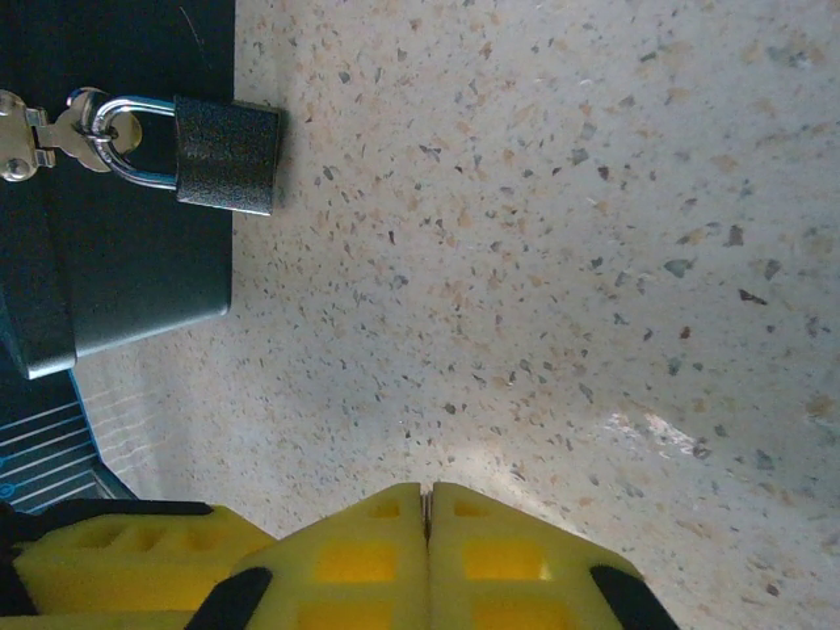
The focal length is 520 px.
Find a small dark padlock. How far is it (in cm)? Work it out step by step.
Pixel: (229, 143)
Edge pixels: (91, 134), (275, 164)
Size in pixels = √((275 - 91)² + (164 - 134)²) = 186 px
Actual size ≈ 5.1 cm
Distance from the camera = focal length × actual size / size in pixels = 520 × 5.1 / 186 = 14.3 cm
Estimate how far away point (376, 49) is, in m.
0.121
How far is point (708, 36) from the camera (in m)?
0.075
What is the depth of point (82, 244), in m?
0.158
